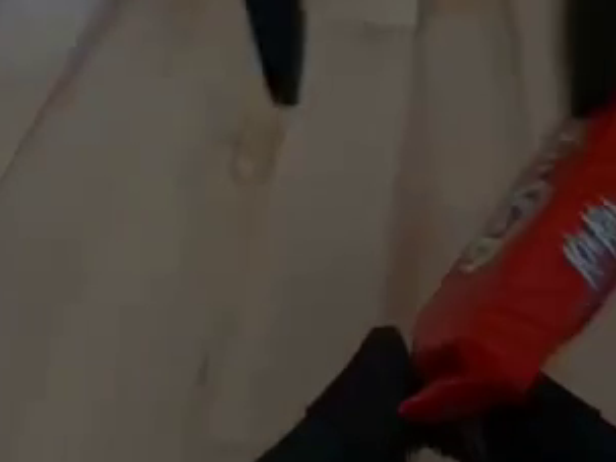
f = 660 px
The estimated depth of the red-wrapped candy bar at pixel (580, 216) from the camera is 85 millimetres.
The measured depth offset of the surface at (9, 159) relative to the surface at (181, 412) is 68 millimetres.
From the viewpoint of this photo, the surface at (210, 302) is 198 millimetres away.
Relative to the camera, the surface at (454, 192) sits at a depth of 220 millimetres.
